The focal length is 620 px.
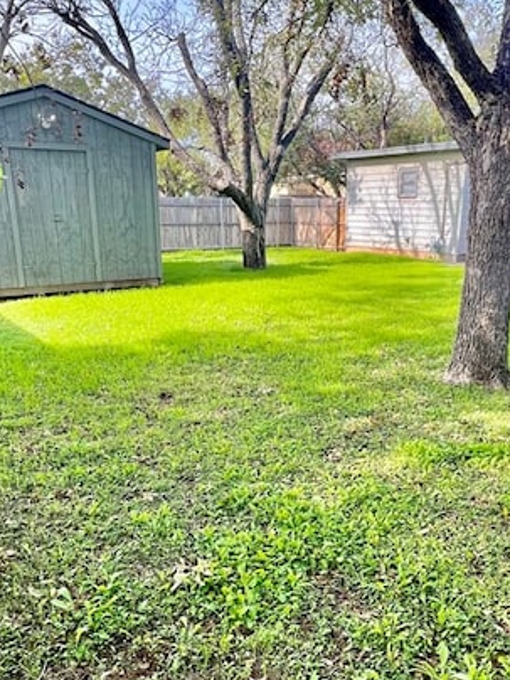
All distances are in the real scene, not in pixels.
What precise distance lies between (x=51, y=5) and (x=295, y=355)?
5665 millimetres

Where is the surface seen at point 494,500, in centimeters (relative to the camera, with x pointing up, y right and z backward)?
(-89, 131, -329)

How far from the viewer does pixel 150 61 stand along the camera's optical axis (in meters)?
14.3

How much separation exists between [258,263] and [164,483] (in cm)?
1110

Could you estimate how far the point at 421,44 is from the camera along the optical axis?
5.06m

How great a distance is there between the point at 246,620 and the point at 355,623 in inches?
16.9

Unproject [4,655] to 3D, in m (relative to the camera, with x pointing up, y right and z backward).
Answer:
(-1.14, -0.90, -2.14)

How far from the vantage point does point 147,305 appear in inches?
386

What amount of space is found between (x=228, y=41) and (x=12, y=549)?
459 inches

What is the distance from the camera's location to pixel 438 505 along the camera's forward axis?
3.24 metres

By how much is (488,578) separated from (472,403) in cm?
255

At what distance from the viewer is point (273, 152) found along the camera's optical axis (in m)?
13.9

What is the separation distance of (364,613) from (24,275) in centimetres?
981

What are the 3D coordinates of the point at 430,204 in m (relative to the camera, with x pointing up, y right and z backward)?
(3.44, 4.56, -16.28)

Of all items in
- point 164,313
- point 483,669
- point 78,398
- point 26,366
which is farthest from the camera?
point 164,313

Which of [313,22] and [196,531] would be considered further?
[313,22]

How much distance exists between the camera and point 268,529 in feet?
9.85

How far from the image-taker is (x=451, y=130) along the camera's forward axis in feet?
17.4

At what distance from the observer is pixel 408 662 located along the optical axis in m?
2.10

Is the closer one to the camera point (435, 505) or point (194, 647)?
point (194, 647)

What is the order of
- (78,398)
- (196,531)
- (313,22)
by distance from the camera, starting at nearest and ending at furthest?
1. (196,531)
2. (78,398)
3. (313,22)

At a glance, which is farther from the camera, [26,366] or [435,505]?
[26,366]

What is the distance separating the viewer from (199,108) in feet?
62.4
